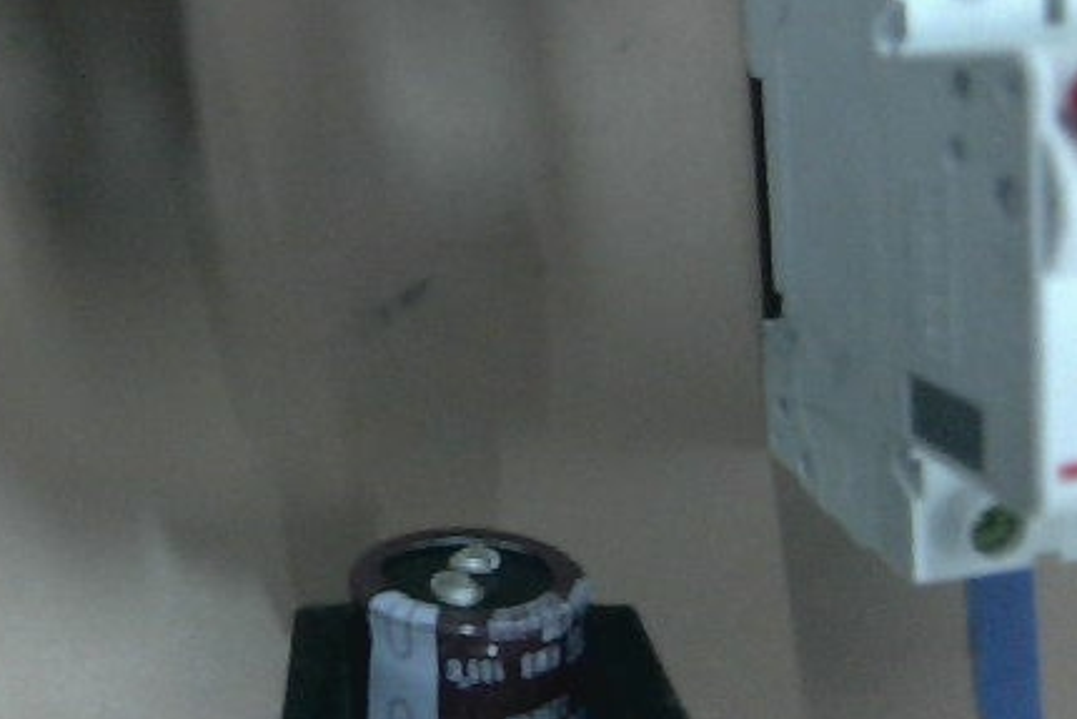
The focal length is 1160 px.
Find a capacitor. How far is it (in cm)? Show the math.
Location: (474, 632)
Opposite edges: (361, 693), (582, 693)
Apparent span = 582 - 361 = 221 px
Physical span ≈ 2.7 cm
Distance from the camera = focal length × physical span / apparent span = 1160 × 2.7 / 221 = 14.2 cm
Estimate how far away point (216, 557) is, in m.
0.172
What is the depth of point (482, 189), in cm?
16.7
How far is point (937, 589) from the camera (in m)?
0.183
